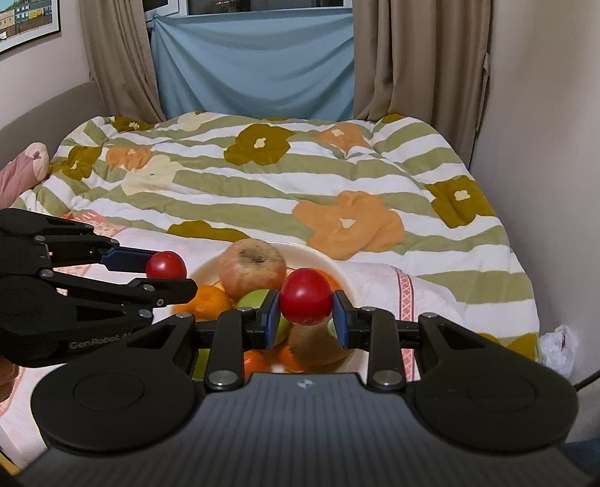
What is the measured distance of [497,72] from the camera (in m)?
0.821

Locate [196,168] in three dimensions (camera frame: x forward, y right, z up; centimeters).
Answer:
(88.1, -36.2, 22.1)

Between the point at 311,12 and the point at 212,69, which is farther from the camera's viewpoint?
the point at 212,69

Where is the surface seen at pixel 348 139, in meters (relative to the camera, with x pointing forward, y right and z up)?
(1.028, 0.171, 0.362)

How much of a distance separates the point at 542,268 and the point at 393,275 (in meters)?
0.707

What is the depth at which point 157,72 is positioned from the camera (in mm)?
1280

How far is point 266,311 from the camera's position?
0.108 metres

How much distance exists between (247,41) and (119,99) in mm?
837

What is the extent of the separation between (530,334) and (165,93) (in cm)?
191.2

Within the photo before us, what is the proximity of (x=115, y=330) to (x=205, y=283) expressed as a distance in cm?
21.6

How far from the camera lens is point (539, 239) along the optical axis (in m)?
0.667

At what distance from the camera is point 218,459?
34 millimetres

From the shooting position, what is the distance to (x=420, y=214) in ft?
2.214

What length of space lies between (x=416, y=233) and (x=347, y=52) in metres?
1.028

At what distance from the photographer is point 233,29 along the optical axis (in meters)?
1.133

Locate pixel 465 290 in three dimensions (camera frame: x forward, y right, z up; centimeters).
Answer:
(48.6, 32.4, -11.6)

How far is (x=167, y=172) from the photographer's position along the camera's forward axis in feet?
2.886

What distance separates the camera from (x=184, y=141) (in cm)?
104.6

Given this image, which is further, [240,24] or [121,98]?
[121,98]

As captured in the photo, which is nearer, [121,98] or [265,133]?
[265,133]

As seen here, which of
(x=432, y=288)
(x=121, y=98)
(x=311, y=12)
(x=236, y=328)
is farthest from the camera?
(x=121, y=98)

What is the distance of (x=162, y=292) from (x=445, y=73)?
1.322 metres

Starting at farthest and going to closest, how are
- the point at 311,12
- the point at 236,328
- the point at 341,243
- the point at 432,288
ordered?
the point at 311,12 → the point at 341,243 → the point at 432,288 → the point at 236,328
